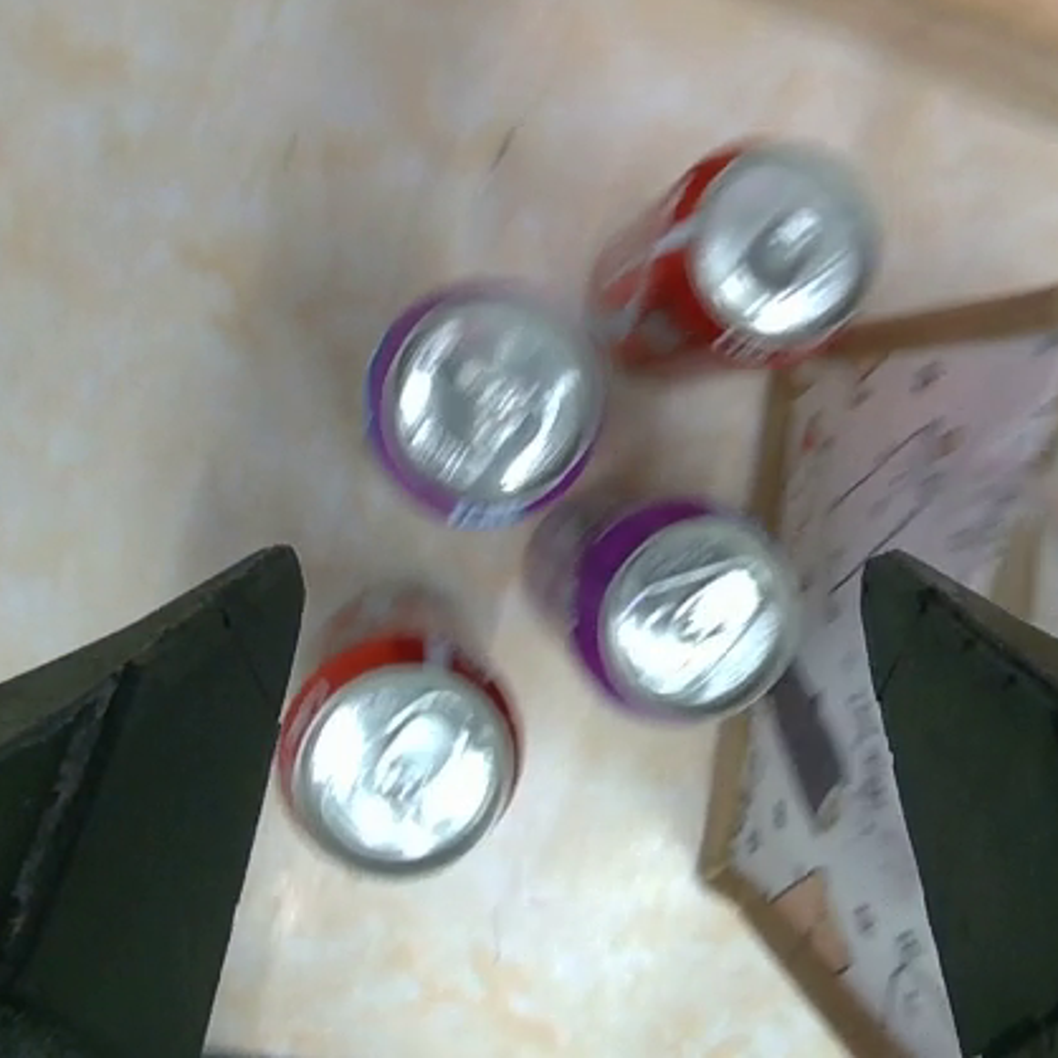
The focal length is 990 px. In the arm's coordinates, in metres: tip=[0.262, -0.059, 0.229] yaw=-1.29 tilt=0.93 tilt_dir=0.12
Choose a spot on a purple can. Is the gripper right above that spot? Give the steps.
Purple can: pixel (482, 375)
Going straight down, the gripper lands at: (469, 529)
Error right in the picture ≈ -0.006 m
Error up in the picture ≈ 0.043 m
Picture right, in the arm's axes = (cos(yaw), sin(yaw)) = (cos(-1.29), sin(-1.29)) = (0.277, -0.961)
Picture up, in the arm's axes = (-sin(yaw), cos(yaw)) = (0.961, 0.277)
Move = error right × picture right + error up × picture up = -0.006 × (0.277, -0.961) + 0.043 × (0.961, 0.277) = (0.040, 0.018) m
New position = tip + move = (0.262, -0.059) + (0.040, 0.018) = (0.302, -0.041) m
Length of the move = √(0.040² + 0.018²) = 0.044 m
Lined up (within 0.02 m)? 0.044 ≥ 0.02, so no
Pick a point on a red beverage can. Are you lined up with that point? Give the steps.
Red beverage can: pixel (747, 267)
Going straight down, the gripper lands at: (469, 529)
Error right in the picture ≈ 0.066 m
Error up in the picture ≈ 0.074 m
Picture right, in the arm's axes = (cos(yaw), sin(yaw)) = (cos(-1.29), sin(-1.29)) = (0.277, -0.961)
Picture up, in the arm's axes = (-sin(yaw), cos(yaw)) = (0.961, 0.277)
Move = error right × picture right + error up × picture up = 0.066 × (0.277, -0.961) + 0.074 × (0.961, 0.277) = (0.089, -0.043) m
New position = tip + move = (0.262, -0.059) + (0.089, -0.043) = (0.351, -0.102) m
Length of the move = √(0.089² + (-0.043)²) = 0.099 m
Lined up (within 0.02 m)? 0.099 ≥ 0.02, so no
